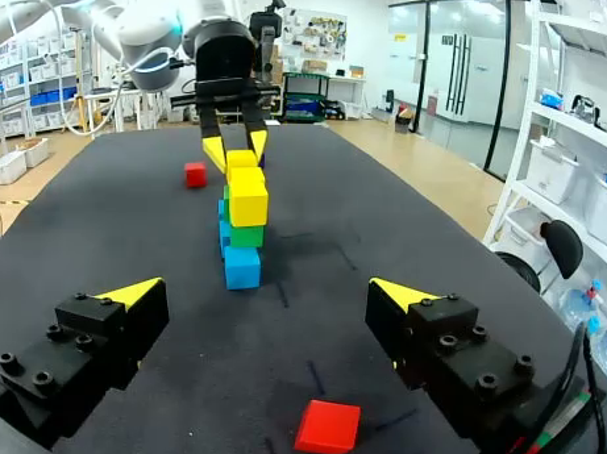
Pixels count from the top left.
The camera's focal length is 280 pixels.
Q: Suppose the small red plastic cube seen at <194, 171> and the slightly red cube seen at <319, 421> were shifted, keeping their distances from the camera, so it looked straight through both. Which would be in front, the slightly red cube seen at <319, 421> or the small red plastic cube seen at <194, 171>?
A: The slightly red cube
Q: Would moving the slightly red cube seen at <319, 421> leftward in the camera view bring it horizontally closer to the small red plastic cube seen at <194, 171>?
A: Yes
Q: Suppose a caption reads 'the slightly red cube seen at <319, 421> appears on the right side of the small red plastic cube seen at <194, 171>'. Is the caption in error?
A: No
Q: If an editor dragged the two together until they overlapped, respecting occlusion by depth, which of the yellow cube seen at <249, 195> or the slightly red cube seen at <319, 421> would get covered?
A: The yellow cube
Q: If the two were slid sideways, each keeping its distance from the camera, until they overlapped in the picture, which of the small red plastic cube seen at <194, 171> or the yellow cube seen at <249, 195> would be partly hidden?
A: The small red plastic cube
